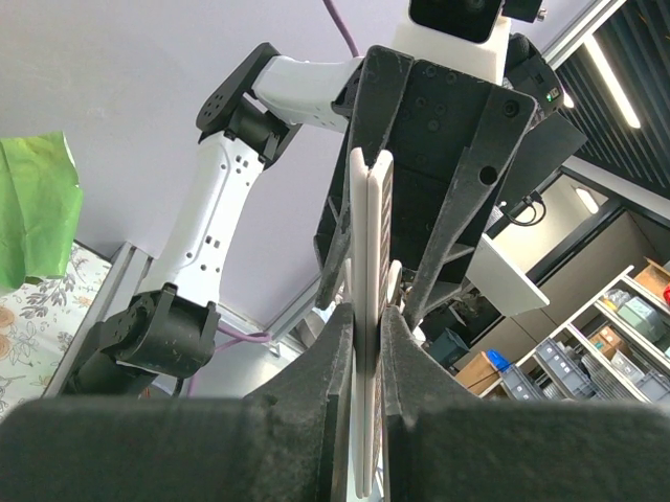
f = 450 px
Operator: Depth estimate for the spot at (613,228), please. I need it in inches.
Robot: 157.9 inches
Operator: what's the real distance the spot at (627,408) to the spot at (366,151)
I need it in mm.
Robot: 180 millimetres
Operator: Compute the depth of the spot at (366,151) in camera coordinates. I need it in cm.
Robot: 20.2 centimetres
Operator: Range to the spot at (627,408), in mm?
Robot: 31 millimetres
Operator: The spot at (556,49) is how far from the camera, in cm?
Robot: 68.9 centimetres
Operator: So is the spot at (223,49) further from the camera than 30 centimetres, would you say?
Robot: yes
